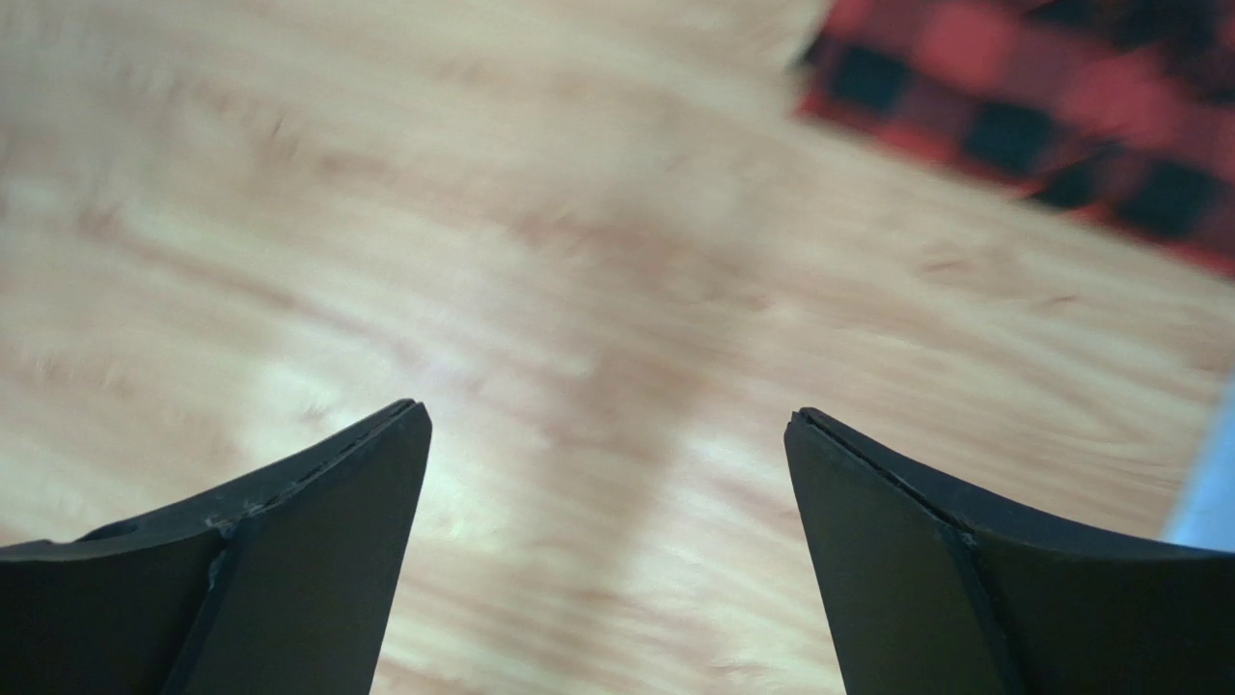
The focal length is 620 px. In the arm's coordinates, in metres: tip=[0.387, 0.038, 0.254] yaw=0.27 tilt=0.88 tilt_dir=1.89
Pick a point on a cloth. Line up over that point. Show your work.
Cloth: pixel (1056, 95)
Spot straight below the gripper: (637, 372)
Error right in the image ≈ 0.231 m
Error up in the image ≈ 0.154 m
Image right, in the arm's axes = (cos(yaw), sin(yaw)) = (cos(0.27), sin(0.27)) = (0.964, 0.267)
Image up, in the arm's axes = (-sin(yaw), cos(yaw)) = (-0.267, 0.964)
Move = error right × image right + error up × image up = 0.231 × (0.964, 0.267) + 0.154 × (-0.267, 0.964) = (0.182, 0.210) m
New position = tip + move = (0.387, 0.038) + (0.182, 0.210) = (0.569, 0.248) m
Length of the move = √(0.182² + 0.210²) = 0.278 m
Lined up before moving (within 0.02 m)? 0.278 ≥ 0.02, so no
